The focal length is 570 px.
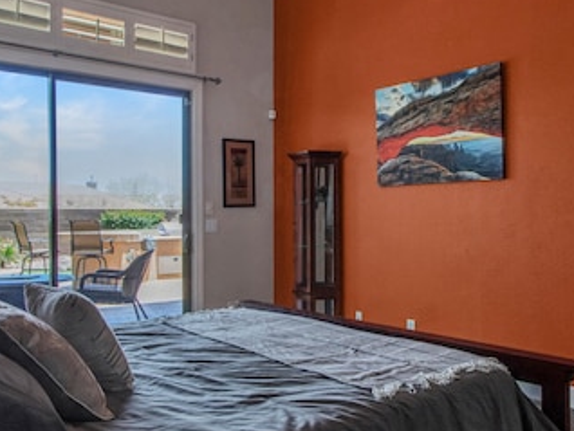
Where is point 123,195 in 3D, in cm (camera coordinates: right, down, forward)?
(-134, -17, 498)

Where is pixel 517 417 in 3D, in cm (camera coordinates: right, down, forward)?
(73, 63, 172)

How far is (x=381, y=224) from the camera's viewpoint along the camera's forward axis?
4.69m

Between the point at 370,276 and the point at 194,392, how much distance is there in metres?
3.23

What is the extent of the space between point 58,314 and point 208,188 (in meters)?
3.58

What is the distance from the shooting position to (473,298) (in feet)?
13.1

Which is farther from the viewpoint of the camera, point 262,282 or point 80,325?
point 262,282

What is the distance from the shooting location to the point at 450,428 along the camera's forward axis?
1.58m

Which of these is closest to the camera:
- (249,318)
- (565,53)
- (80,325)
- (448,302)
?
(80,325)

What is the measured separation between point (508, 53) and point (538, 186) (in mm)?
956

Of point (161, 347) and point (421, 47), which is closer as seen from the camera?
point (161, 347)

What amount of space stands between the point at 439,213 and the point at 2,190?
10.7 feet

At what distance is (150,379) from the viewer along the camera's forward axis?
1.87 meters

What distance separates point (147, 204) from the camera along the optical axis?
5.11m

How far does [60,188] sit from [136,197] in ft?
1.99

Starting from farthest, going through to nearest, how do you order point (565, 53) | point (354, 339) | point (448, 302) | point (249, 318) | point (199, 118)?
point (199, 118), point (448, 302), point (565, 53), point (249, 318), point (354, 339)

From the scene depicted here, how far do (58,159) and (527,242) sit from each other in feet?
11.7

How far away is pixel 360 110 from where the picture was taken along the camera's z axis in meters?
4.88

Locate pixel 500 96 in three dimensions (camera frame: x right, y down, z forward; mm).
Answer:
(1484, -825, 3767)

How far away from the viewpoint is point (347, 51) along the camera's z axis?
499 centimetres

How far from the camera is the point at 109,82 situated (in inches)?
194

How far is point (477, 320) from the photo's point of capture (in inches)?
156

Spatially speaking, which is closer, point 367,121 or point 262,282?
point 367,121
